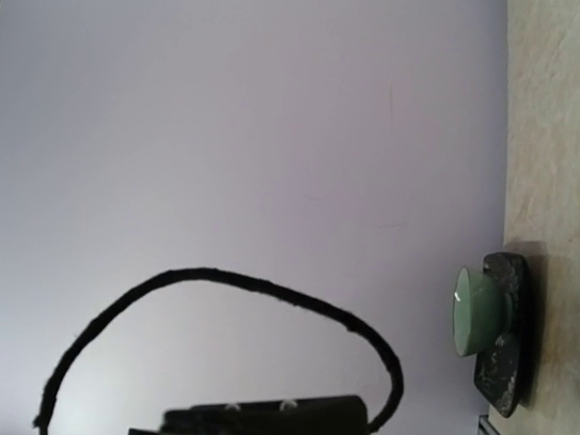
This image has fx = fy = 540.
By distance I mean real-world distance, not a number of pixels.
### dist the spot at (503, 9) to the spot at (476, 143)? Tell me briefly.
Close to 9.5 inches.

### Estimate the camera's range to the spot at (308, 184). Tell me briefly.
About 33.4 inches.

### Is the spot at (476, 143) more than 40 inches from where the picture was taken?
nope

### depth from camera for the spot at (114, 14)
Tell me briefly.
Approximately 36.0 inches.

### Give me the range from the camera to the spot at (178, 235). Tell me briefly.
Looks like 34.0 inches.

